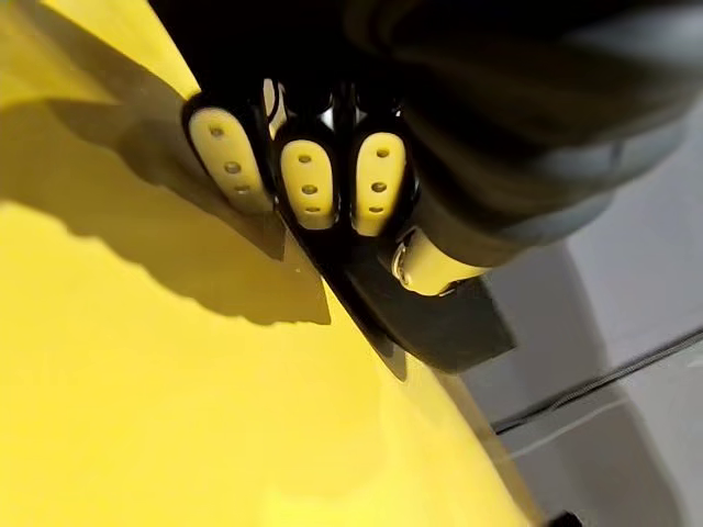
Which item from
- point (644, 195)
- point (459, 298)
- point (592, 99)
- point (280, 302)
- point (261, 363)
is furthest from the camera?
point (644, 195)

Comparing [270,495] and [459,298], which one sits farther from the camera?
[459,298]

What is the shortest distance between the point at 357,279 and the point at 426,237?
0.033 m

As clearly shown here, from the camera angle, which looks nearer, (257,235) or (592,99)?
(592,99)

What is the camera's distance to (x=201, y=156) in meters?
0.071

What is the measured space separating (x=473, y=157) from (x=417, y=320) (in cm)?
7.5

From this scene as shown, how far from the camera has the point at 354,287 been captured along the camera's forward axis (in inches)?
4.39

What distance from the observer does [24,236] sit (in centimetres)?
4.7

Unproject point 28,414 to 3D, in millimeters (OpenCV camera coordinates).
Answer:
(-40, 17, 38)

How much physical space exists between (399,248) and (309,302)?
0.031m

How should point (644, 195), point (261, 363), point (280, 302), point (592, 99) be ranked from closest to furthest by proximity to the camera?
point (592, 99), point (261, 363), point (280, 302), point (644, 195)

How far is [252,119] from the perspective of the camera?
68 millimetres

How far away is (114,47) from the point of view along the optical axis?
7.8 centimetres

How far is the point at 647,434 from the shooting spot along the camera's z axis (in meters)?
0.557

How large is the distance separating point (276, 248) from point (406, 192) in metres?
0.041

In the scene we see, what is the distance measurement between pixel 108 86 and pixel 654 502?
34.25 inches

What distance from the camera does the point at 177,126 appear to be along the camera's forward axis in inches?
3.20

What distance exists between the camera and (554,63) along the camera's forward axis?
3.1cm

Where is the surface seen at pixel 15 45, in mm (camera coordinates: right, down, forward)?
(-69, -45, 63)

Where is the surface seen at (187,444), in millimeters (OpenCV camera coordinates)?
(-28, 27, 52)

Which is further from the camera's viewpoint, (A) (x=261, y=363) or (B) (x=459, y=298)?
(B) (x=459, y=298)

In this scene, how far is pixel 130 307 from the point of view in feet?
0.140
